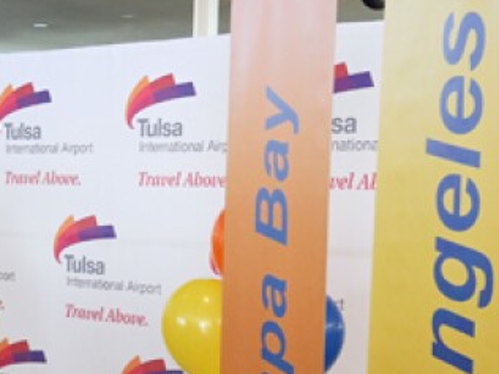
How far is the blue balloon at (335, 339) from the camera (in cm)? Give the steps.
Edges: (330, 296), (328, 370)
True size ≈ 21.5 cm
Size in pixels = √((330 - 328)² + (370 - 296)²) = 74 px
Focal length ≈ 1070 px
Depth = focal length × true size / size in pixels = 1070 × 21.5 / 74 = 310.9 cm
